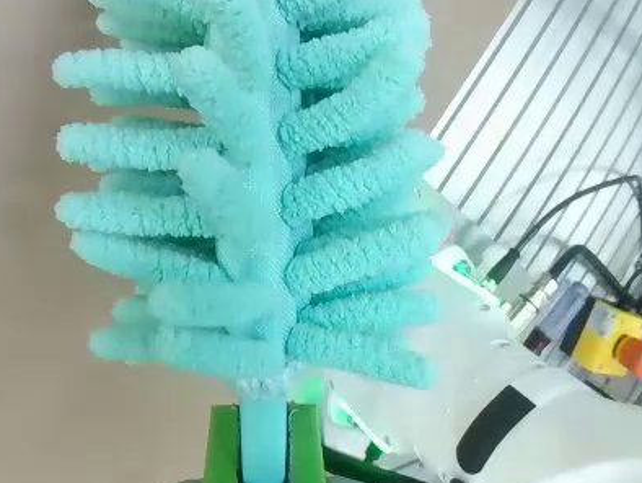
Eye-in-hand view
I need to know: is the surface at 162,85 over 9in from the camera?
no
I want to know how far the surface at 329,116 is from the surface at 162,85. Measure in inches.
about 1.3in
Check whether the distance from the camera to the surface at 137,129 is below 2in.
no
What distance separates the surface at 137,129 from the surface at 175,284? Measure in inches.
about 1.2in
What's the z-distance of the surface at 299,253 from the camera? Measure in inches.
about 4.6in
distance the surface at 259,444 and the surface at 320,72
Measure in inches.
about 3.0in
